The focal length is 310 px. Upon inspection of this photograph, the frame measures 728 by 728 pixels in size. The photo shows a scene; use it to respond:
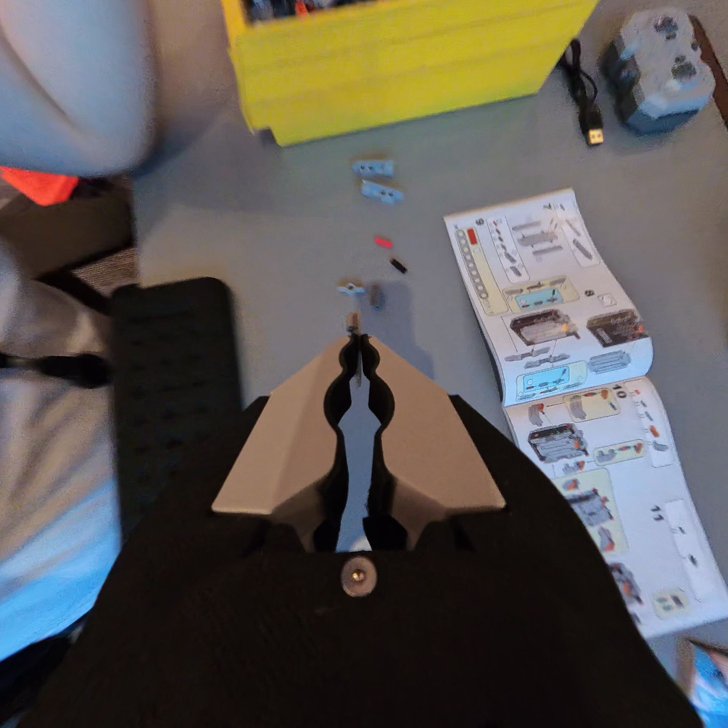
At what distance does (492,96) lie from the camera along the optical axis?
0.30 m

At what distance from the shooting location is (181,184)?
29.5 cm

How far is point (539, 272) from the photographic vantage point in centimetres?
27.1

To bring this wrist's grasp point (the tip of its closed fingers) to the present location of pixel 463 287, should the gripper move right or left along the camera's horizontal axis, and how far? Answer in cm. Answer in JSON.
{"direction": "right", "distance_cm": 9.2}

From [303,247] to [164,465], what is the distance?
0.704 ft

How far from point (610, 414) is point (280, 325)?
28.4cm

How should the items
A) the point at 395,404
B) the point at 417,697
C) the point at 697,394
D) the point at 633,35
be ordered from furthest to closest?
1. the point at 633,35
2. the point at 697,394
3. the point at 395,404
4. the point at 417,697

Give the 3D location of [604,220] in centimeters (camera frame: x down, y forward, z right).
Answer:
(-13.3, 28.4, 22.3)

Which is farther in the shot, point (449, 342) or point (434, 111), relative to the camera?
point (434, 111)

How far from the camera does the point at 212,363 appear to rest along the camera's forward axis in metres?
0.25

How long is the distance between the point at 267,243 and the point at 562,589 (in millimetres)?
303

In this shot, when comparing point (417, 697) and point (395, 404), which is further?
point (395, 404)

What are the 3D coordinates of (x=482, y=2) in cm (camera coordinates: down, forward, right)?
(-25.2, 21.2, 8.2)

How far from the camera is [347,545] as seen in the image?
0.787ft

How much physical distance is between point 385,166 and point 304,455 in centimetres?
29.3

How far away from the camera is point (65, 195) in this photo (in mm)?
966

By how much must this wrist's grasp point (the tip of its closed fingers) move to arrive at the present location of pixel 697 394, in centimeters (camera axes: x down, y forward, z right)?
(3.9, 10.3, 28.1)

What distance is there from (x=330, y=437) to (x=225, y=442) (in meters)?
0.03

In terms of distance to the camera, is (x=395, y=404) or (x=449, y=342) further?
(x=449, y=342)

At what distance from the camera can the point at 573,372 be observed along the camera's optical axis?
24.5cm

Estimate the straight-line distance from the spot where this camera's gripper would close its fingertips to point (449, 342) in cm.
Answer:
13.7

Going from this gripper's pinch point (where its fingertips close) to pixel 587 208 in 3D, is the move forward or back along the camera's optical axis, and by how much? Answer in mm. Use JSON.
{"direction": "forward", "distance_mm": 133}

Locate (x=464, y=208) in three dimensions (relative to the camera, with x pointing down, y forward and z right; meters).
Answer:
(-0.147, 0.288, 0.095)

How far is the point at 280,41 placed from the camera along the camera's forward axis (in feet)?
0.68

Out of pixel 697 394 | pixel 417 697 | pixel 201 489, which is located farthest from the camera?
pixel 697 394

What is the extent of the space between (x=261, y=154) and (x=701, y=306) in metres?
0.43

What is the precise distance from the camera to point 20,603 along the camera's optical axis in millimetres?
237
